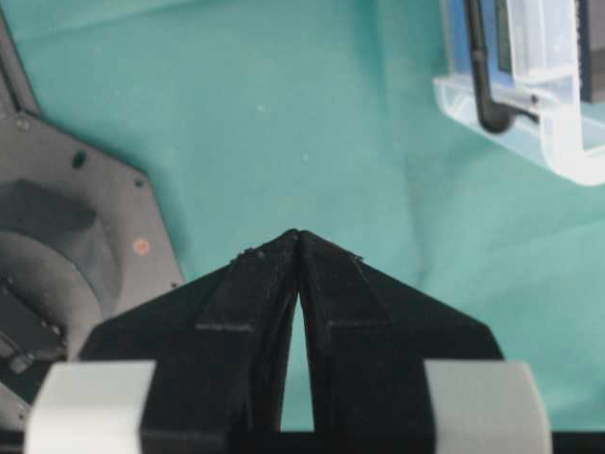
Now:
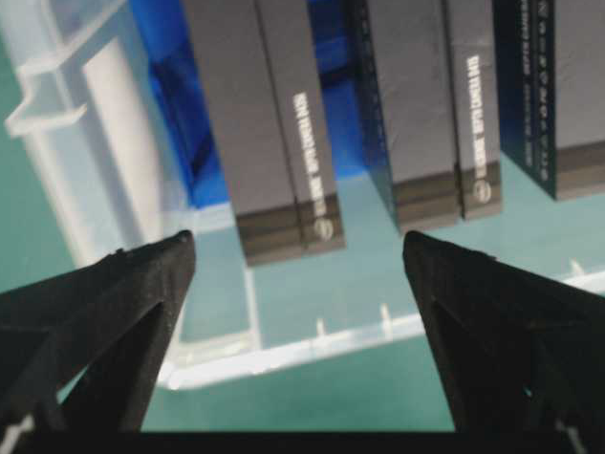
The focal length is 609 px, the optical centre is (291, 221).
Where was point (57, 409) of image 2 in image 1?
on the gripper
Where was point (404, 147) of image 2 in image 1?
out of view
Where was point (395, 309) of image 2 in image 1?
out of view
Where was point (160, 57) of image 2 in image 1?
out of view
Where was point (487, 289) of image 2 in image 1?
on the gripper
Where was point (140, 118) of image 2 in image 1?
out of view
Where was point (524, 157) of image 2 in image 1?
out of view
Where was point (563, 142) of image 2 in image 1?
out of view
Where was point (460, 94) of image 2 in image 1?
out of view
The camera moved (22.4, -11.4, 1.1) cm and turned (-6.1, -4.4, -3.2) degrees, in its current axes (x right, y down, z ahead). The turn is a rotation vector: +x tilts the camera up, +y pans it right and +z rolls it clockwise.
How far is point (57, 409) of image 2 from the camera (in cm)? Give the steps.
Same point in image 1: it moves with the camera, so can't triangulate
Depth by eye ≈ 9.5 cm
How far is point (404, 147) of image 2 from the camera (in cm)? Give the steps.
Same point in image 1: out of view, so can't triangulate
Depth by eye ≈ 29.3 cm
